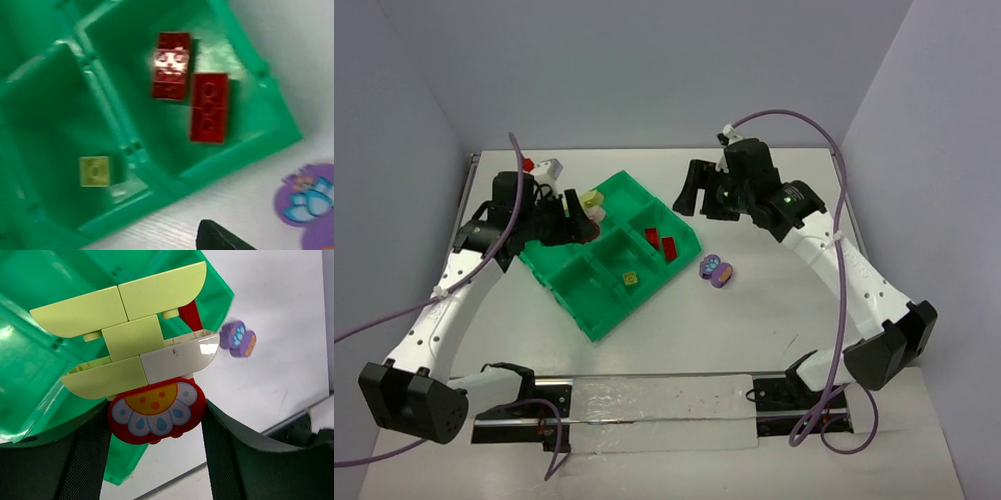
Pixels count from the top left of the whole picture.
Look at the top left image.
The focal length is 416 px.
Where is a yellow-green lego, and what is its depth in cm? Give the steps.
Position in the image: (95, 171)
Edges: (94, 156), (94, 187)
Span in pixels = 187 − 156 = 31 px
True span ≈ 3.2 cm
Distance from the camera = focal length × true span / span in pixels = 416 × 3.2 / 31 = 42.9 cm
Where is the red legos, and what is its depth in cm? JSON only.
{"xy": [209, 109], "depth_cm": 38.2}
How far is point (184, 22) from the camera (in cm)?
40.1
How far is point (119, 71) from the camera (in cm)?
38.5
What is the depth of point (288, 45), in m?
0.367
